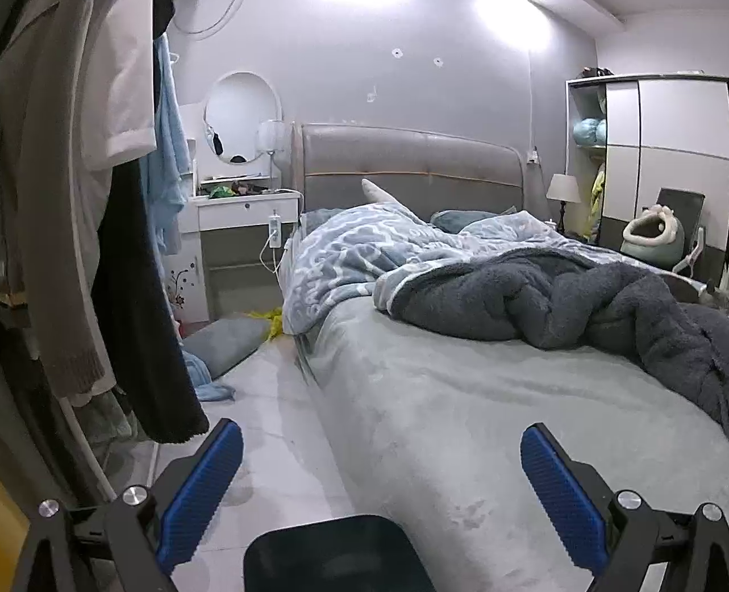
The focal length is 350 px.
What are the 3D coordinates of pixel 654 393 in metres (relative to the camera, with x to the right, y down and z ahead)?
(0.450, 0.141, 0.387)

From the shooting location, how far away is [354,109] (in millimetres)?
1853

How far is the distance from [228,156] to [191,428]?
5.204 ft

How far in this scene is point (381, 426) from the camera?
0.47 metres

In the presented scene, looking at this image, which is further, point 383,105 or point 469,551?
point 383,105

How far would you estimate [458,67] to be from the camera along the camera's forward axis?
6.396 feet

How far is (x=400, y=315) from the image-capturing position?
2.200 feet

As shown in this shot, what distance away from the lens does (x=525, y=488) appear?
0.885ft

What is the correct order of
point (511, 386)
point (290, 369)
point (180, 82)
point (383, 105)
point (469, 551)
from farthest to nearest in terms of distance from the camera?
point (383, 105) > point (180, 82) > point (290, 369) > point (511, 386) > point (469, 551)

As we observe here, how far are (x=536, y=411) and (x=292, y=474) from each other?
2.247ft

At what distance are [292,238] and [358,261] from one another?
2.689 ft

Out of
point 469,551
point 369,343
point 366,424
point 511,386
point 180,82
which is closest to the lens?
point 469,551

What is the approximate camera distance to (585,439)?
0.32 m

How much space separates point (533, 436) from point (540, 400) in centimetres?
36.4

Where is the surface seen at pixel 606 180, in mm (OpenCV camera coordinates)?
(1838, -939, 2113)

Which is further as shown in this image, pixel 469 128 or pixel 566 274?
pixel 469 128

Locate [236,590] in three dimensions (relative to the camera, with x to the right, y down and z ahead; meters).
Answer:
(-0.267, 0.576, 0.475)

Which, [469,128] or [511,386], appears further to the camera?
[469,128]

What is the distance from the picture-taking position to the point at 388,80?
1858 mm

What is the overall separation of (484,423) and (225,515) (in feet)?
2.20

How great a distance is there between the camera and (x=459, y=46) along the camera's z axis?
190.6 cm

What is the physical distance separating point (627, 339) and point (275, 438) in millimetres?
940

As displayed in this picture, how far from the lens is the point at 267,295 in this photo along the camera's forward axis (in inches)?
76.12
